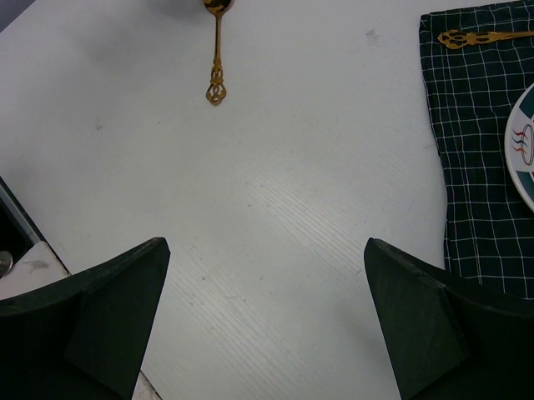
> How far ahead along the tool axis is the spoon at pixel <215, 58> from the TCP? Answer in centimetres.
around 32.3 cm
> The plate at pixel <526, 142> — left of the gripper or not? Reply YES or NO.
NO
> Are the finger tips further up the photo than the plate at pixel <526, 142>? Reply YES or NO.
NO
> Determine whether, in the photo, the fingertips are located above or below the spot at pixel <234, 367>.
above
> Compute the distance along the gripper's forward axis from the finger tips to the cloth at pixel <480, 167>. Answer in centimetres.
around 14.4 cm
